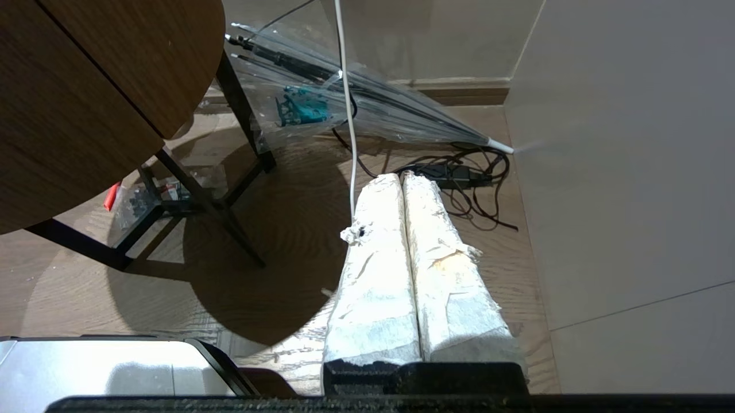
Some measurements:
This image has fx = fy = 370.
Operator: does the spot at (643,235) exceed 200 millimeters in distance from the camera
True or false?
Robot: true
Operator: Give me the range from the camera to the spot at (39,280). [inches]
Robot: 28.0 inches
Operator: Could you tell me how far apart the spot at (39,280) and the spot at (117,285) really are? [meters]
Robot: 0.159 meters
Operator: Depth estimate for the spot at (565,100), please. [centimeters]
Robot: 58.0 centimeters
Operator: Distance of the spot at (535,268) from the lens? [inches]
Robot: 28.1 inches
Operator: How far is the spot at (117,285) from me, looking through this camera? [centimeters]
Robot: 69.9 centimeters
